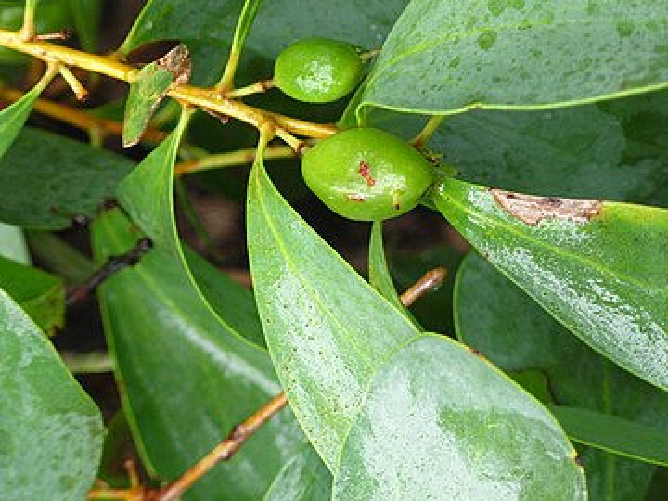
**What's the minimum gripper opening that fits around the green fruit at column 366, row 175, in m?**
about 0.012 m

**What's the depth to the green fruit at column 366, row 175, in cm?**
about 23.9 cm

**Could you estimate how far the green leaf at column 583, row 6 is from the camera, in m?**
about 0.230 m

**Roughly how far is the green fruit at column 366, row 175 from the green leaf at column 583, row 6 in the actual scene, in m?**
about 0.036 m

